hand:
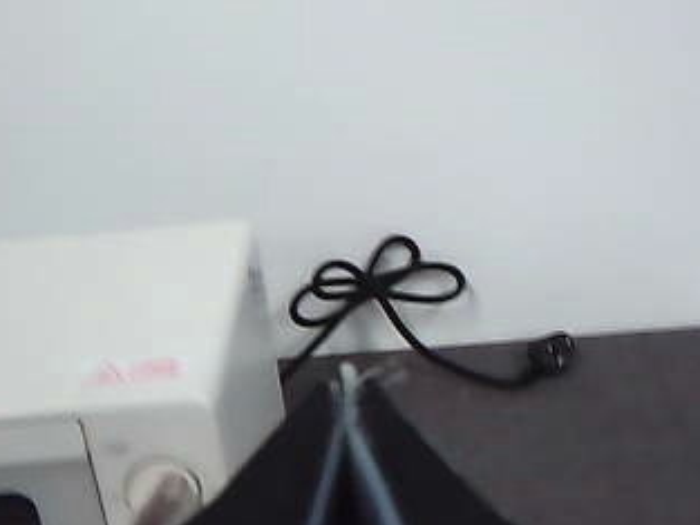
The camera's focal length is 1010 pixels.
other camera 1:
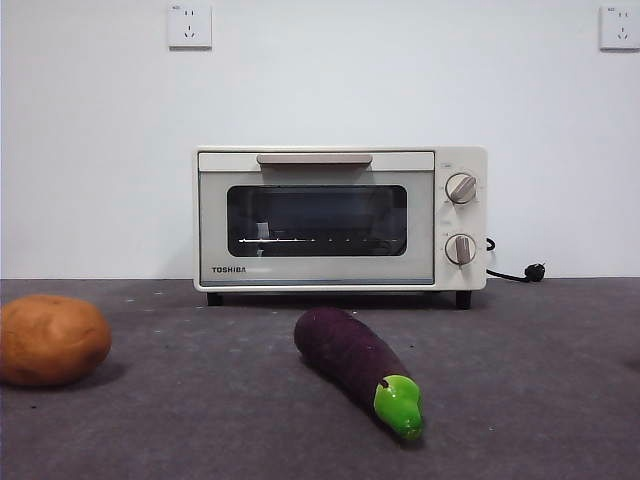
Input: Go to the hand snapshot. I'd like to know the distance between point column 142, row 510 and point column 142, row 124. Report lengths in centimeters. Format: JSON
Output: {"value_cm": 38.7}
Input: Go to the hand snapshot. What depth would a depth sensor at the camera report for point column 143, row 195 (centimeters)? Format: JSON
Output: {"value_cm": 82.7}
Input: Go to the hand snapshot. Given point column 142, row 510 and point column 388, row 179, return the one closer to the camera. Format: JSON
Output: {"value": "point column 142, row 510"}
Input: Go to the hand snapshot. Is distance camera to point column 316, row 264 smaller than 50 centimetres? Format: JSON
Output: {"value": false}
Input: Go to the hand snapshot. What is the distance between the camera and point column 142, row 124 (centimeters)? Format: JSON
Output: {"value_cm": 80.1}
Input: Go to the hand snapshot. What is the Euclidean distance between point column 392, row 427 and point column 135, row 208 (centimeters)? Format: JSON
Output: {"value_cm": 74.4}
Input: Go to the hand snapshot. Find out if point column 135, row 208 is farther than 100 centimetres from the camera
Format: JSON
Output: {"value": false}
